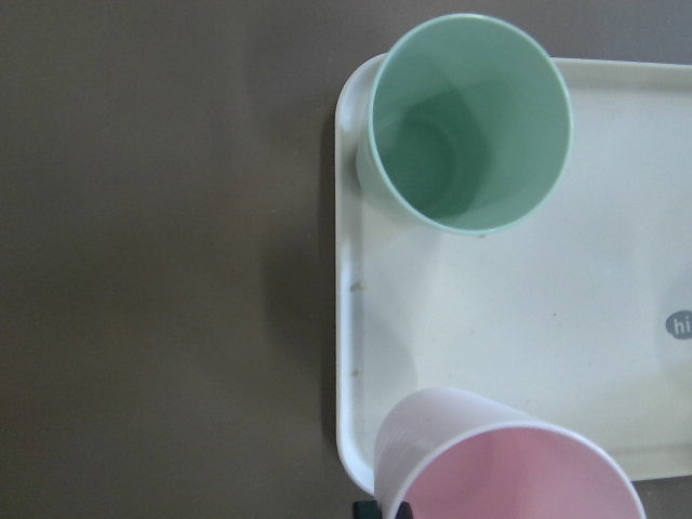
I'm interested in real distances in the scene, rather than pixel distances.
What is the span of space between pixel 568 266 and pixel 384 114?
0.427 feet

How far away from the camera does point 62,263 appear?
0.238 meters

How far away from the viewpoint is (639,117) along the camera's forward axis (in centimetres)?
28.1

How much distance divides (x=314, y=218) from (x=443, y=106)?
8.3 centimetres

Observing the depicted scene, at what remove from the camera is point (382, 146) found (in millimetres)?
255

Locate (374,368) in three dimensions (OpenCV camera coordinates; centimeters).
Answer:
(1.4, 5.5, 25.9)

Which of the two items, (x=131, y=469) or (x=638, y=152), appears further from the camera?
(x=638, y=152)

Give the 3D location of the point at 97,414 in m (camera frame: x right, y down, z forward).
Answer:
(-0.119, 0.073, 0.241)

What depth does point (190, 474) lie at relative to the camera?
24.8cm

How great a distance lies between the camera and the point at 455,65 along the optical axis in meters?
0.207

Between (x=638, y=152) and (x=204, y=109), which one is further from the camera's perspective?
(x=638, y=152)

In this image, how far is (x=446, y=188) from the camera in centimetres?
25.8

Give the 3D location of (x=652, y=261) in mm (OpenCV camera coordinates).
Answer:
(173, -1, 283)

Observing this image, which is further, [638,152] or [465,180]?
[638,152]

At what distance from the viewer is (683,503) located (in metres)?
0.290

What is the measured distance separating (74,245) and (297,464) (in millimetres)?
153

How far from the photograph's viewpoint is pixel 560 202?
0.274 m

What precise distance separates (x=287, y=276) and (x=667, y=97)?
23.6 centimetres

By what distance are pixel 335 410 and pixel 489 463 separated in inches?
3.08

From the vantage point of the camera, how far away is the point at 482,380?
0.269 meters

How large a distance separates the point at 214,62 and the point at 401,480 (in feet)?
0.676
